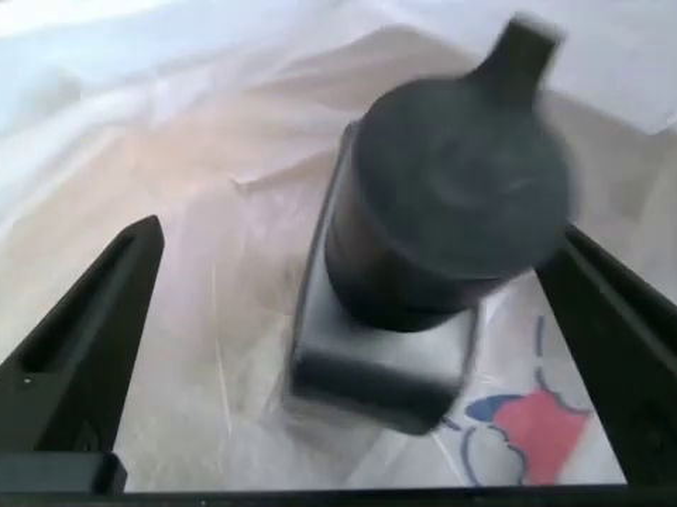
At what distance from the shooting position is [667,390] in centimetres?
7.8

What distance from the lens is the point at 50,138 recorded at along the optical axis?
0.20 m

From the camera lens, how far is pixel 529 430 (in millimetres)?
172

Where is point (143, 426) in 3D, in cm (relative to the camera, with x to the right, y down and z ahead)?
(-7.2, 6.4, 16.4)

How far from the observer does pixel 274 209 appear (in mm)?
195

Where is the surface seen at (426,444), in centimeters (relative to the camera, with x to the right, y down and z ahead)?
(3.2, 7.0, 17.2)

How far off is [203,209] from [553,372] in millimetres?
152

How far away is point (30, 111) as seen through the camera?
0.650 feet

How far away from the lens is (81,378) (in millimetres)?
72

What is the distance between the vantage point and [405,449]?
0.561 ft

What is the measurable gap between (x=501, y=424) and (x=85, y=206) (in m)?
0.19

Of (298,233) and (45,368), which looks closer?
(45,368)

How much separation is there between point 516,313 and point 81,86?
0.719 ft

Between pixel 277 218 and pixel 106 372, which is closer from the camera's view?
pixel 106 372

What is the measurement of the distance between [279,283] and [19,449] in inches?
5.17

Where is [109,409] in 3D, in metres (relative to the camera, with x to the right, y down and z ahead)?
(-0.043, 0.029, 0.083)

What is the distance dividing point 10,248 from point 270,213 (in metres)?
0.11

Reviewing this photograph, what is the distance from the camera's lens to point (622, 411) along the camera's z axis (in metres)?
0.09

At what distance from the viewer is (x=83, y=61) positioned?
0.21m

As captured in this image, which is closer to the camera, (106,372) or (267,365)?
(106,372)

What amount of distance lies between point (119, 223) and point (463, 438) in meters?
0.16
